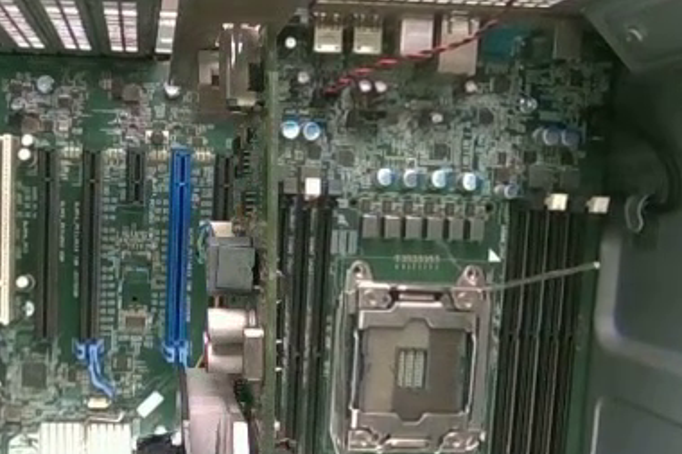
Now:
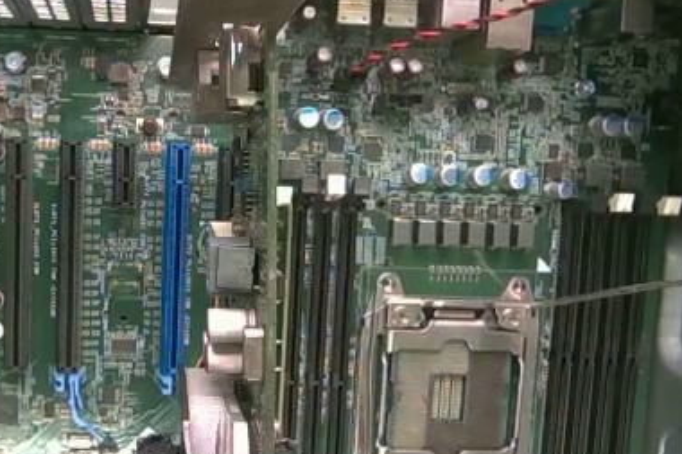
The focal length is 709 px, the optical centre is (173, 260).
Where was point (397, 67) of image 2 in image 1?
[365, 87]
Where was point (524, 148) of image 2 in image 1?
[477, 155]
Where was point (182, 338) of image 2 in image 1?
[184, 315]
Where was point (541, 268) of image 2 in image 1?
[491, 258]
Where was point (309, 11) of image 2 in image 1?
[290, 41]
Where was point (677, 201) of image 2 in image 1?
[604, 201]
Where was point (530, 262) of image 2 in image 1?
[482, 253]
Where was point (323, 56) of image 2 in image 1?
[303, 79]
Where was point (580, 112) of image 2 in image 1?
[525, 124]
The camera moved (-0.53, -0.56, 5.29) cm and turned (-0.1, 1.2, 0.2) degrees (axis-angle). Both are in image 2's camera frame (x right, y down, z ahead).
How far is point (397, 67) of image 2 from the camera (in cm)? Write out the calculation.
In image 1: (365, 87)
Lens distortion: small
Without the rotation = (365, 87) rotated by (0.1, -1.2, -0.2) degrees = (349, 86)
Disparity in x = 349 - 397 = -48 px
Pixels from centre = 349 - 173 = 176 px
Depth = (focal length · move right - pixels from centre · move ahead) / disparity = (709 · (-0.53) - 176 · 5.29) / (-48) = (-375.77 - 931.04) / (-48) = -1306.81 / (-48) = 27.2 cm
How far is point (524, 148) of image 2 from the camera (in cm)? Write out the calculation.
In image 1: (477, 155)
Lens distortion: small
Without the rotation = (477, 155) rotated by (0.1, -1.2, -0.2) degrees = (459, 154)
Disparity in x = 459 - 524 = -65 px
Pixels from centre = 459 - 173 = 286 px
Depth = (focal length · move right - pixels from centre · move ahead) / disparity = (709 · (-0.53) - 286 · 5.29) / (-65) = (-375.77 - 1512.94) / (-65) = -1888.71 / (-65) = 29.1 cm
